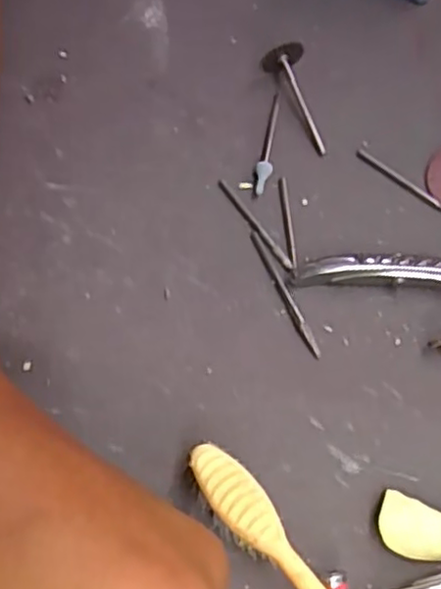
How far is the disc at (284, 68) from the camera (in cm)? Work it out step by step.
Opposite edges: (295, 42), (321, 157)
Real span ~ 4.5 cm
Span in the image = sqrt((321 - 295)**2 + (157 - 42)**2) = 118 px
Focal length ~ 660 px
Depth = focal length * real span / span in the image = 660 * 4.5 / 118 = 25.2 cm
